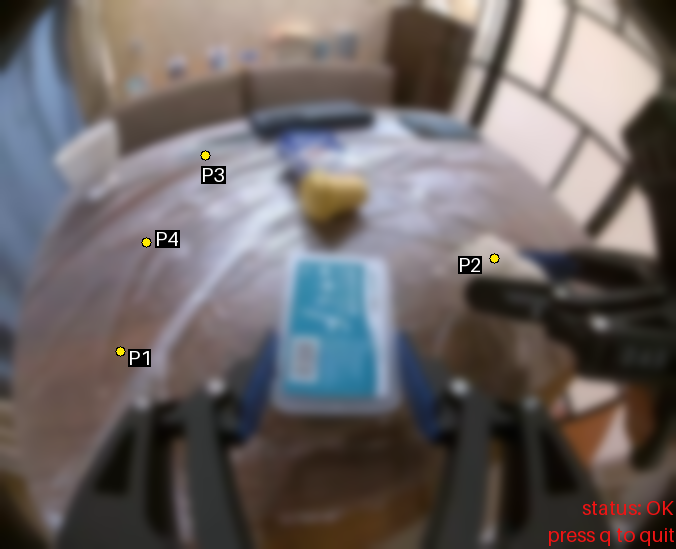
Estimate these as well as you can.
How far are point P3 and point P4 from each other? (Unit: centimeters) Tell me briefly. Looks like 12.2 cm.
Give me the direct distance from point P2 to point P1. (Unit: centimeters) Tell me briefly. Estimated: 20.4 cm.
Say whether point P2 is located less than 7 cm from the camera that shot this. no
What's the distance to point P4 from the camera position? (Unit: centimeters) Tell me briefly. 15.2 cm or so.
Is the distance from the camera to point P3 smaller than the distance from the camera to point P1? no
